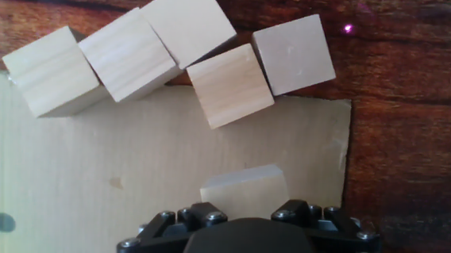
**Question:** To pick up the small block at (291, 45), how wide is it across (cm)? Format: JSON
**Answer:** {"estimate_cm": 5.9}

